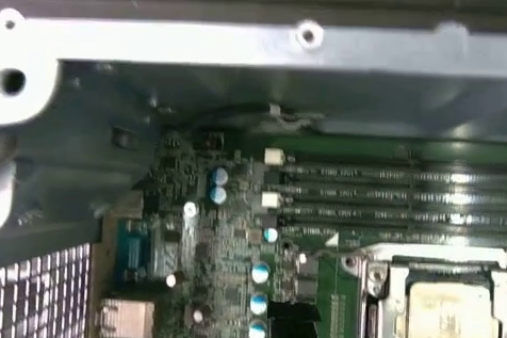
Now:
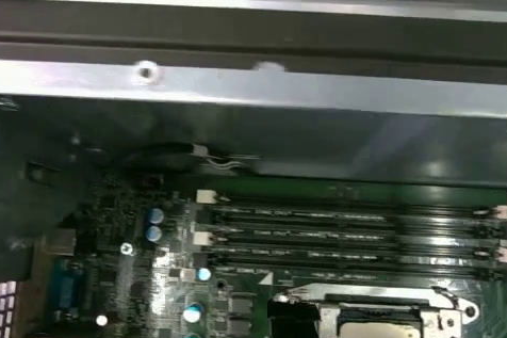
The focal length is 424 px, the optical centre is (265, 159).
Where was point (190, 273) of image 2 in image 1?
[255, 233]
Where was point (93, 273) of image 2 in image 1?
[157, 234]
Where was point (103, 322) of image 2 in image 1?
[173, 282]
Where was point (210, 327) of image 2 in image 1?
[277, 287]
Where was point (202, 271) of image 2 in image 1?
[269, 232]
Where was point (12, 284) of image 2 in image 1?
[87, 246]
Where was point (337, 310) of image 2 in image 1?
[405, 271]
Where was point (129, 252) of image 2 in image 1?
[193, 212]
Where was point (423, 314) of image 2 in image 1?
[494, 274]
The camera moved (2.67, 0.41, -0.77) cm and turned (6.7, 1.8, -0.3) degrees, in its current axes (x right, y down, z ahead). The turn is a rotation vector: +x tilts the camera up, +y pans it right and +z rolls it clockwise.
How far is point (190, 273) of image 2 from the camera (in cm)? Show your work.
Match in image 1: (255, 233)
Lens distortion: small
Corrected for the turn = (255, 233) rotated by (-6.7, -1.8, 0.3) degrees = (241, 285)
Parallax in x = 241 - 190 = 51 px
Pixels from centre = 241 - 265 = -24 px
Depth = (focal length · move right - pixels from centre · move ahead) / parallax = (424 · 2.67 - (-24) · (-0.77)) / 51 = (1132.08 - 18.48) / 51 = 1113.6 / 51 = 21.8 cm
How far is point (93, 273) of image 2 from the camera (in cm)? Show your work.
Match in image 1: (157, 234)
Lens distortion: small
Corrected for the turn = (157, 234) rotated by (-6.7, -1.8, 0.3) degrees = (139, 287)
Parallax in x = 139 - 93 = 46 px
Pixels from centre = 139 - 265 = -126 px
Depth = (focal length · move right - pixels from centre · move ahead) / parallax = (424 · 2.67 - (-126) · (-0.77)) / 46 = (1132.08 - 97.02) / 46 = 1035.06 / 46 = 22.5 cm
